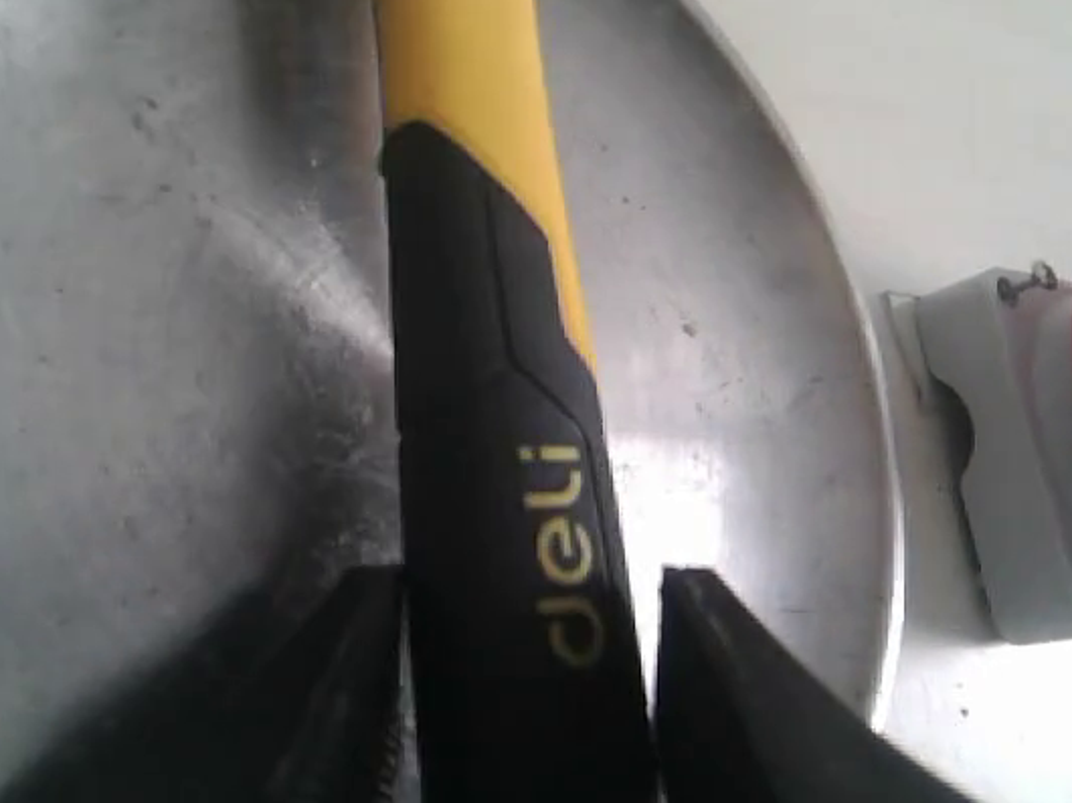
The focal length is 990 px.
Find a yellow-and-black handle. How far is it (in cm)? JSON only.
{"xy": [528, 690], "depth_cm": 10.3}
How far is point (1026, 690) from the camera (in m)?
0.227
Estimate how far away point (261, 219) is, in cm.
14.4
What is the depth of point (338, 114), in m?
0.154
